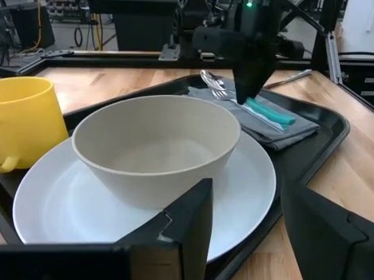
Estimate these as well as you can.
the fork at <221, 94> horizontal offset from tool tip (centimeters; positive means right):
-1.9
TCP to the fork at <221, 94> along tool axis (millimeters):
421
